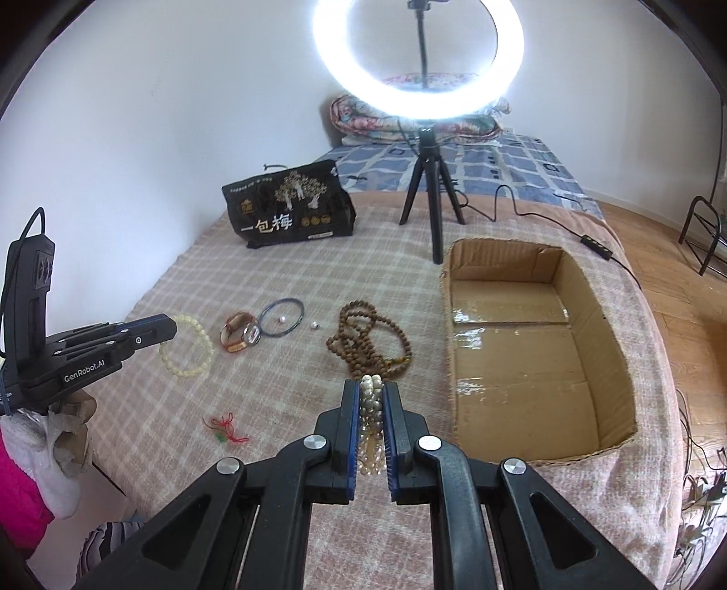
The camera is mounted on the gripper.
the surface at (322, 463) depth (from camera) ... 7.0 cm
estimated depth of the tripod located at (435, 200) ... 37.9 cm
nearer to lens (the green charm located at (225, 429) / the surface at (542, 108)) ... the green charm located at (225, 429)
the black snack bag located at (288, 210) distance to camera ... 47.2 cm
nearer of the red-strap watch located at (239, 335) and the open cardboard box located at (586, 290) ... the open cardboard box
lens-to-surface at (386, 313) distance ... 34.8 cm
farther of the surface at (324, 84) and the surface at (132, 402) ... the surface at (324, 84)
